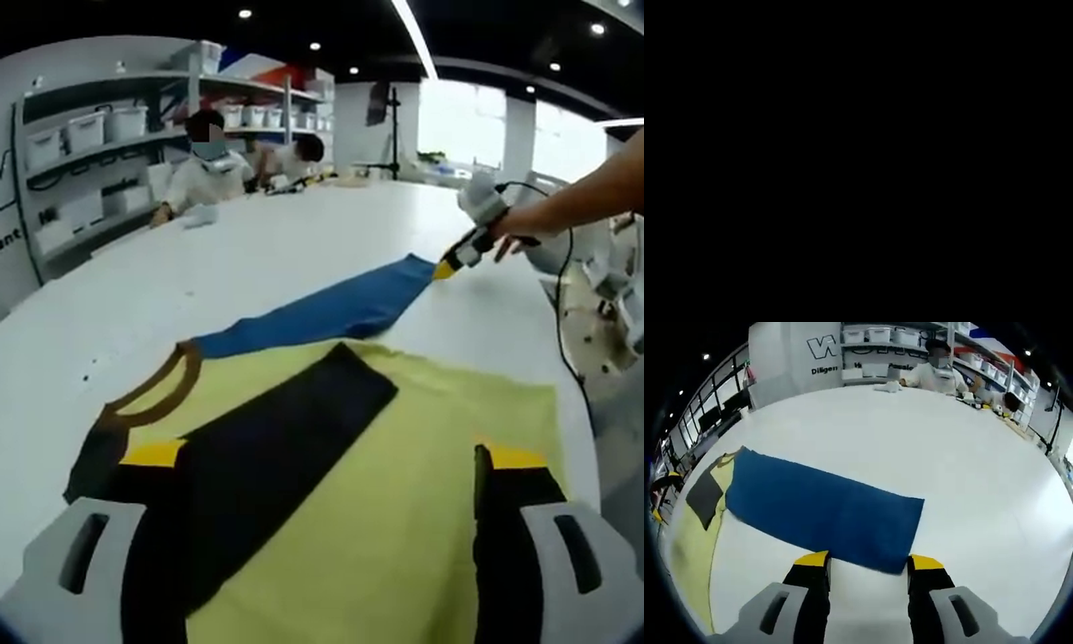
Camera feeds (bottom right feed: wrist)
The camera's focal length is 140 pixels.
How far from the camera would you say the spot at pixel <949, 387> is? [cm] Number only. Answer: 76.7
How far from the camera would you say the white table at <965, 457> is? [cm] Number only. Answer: 21.9
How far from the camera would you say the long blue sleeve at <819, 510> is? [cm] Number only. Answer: 15.4
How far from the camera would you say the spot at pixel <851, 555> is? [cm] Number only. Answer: 12.1
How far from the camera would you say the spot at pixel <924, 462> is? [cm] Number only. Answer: 20.5
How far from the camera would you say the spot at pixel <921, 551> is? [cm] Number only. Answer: 12.1
